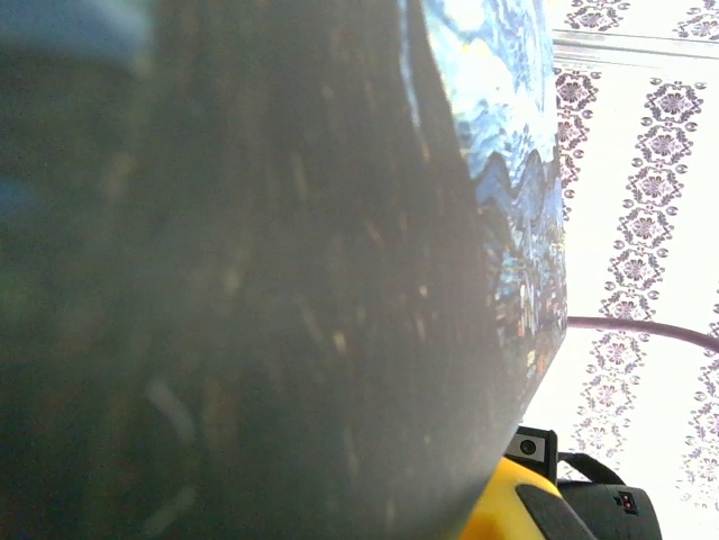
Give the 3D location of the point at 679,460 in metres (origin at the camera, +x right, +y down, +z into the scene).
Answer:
(0.435, 0.248, 0.581)

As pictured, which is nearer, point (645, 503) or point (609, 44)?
point (645, 503)

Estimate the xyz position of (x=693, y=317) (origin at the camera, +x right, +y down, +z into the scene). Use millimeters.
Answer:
(460, 59, 588)

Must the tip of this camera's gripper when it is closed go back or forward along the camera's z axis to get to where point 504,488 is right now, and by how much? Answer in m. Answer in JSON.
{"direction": "back", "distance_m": 0.031}

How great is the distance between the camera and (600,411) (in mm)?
606

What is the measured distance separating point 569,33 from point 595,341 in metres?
0.440

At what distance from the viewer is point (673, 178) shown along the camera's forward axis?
0.607 meters

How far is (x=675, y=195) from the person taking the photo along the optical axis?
1.982 ft

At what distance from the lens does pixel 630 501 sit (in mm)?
211

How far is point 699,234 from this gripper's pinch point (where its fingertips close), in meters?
0.693

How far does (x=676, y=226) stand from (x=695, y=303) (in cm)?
10.6

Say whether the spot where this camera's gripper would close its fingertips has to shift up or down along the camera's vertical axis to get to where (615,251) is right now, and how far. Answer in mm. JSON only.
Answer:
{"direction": "up", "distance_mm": 66}

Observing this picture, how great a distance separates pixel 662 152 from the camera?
0.612m

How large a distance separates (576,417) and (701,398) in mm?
157

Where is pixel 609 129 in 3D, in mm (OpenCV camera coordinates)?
(371, -207, 631)

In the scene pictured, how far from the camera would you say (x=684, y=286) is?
593 mm

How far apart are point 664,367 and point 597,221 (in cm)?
21.7

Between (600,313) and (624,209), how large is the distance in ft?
0.492

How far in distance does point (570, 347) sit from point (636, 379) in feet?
0.306

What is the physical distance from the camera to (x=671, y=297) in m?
0.596

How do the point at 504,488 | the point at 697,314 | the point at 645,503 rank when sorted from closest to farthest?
the point at 504,488
the point at 645,503
the point at 697,314

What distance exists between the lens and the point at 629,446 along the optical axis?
0.595m

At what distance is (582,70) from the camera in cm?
64.5

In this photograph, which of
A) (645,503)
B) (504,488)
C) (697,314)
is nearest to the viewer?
(504,488)

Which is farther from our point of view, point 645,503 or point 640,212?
point 640,212

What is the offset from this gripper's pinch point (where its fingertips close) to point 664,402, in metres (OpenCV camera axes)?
(0.420, 0.138, 0.495)

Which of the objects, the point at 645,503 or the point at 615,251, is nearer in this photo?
the point at 645,503
